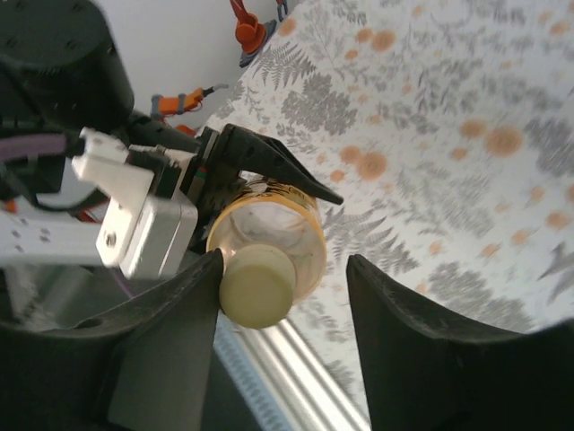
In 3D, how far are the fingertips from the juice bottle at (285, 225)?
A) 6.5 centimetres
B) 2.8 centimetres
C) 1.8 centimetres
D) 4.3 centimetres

B) 2.8 centimetres

